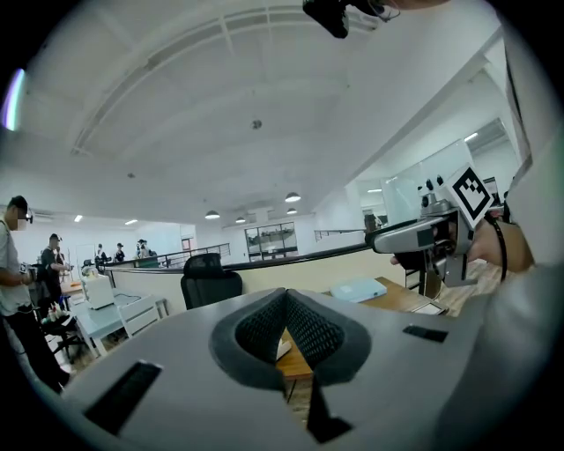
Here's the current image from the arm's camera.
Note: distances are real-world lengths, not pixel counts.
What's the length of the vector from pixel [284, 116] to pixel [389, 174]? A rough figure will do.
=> 12 ft.
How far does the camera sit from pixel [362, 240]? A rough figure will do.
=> 8 ft.
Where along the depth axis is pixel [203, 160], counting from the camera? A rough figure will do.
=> 11 ft.
